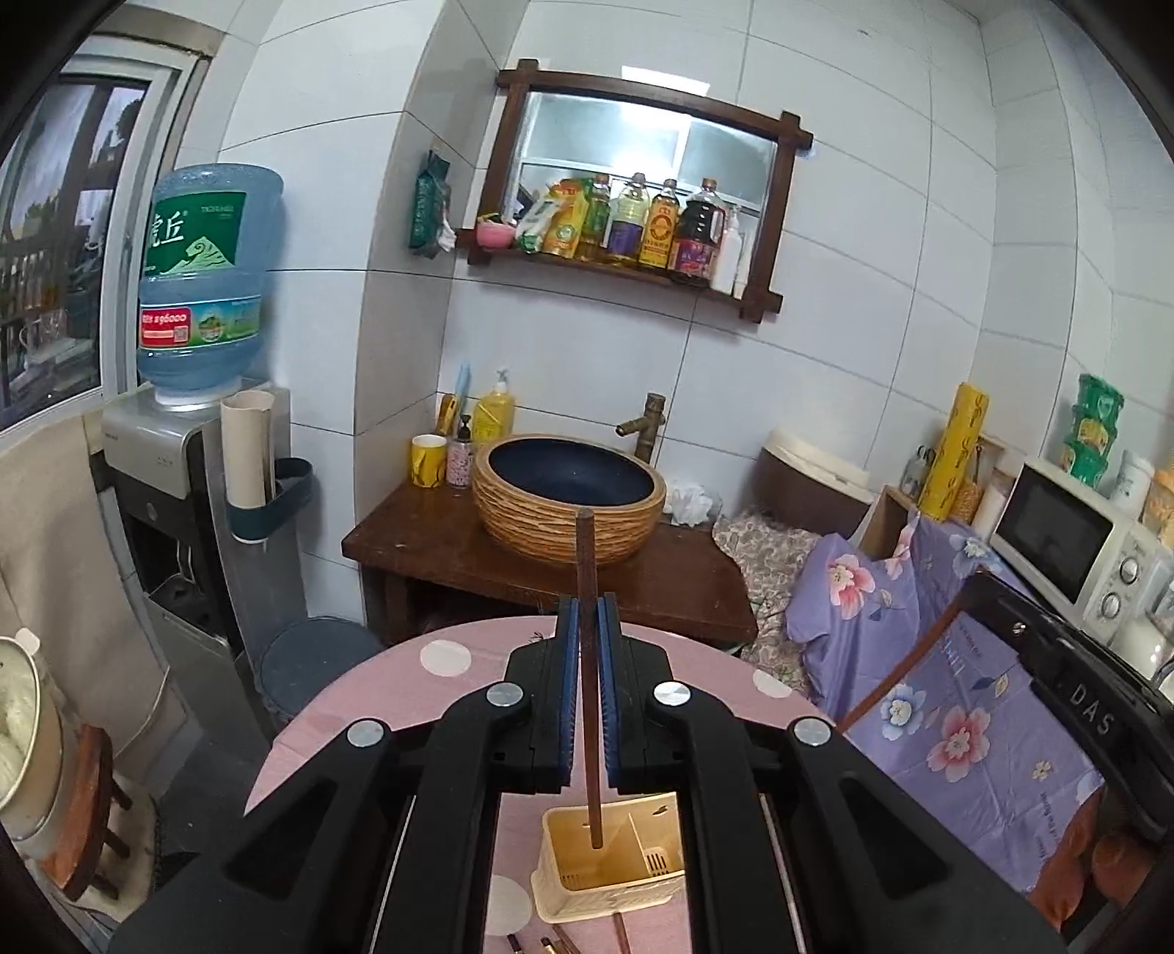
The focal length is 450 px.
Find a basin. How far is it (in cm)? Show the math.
Position in the image: (523, 518)
Edges: (473, 493), (662, 507)
Apparent span = sqrt((662 - 473)^2 + (507 - 493)^2) = 190 px
Actual span ≈ 34.0 cm
Depth = focal length * actual span / apparent span = 450 * 34.0 / 190 = 80.5 cm
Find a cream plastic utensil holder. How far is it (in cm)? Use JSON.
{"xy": [637, 869], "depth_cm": 24.8}
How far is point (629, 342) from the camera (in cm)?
102.1
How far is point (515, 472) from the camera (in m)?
0.962
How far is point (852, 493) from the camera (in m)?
0.883
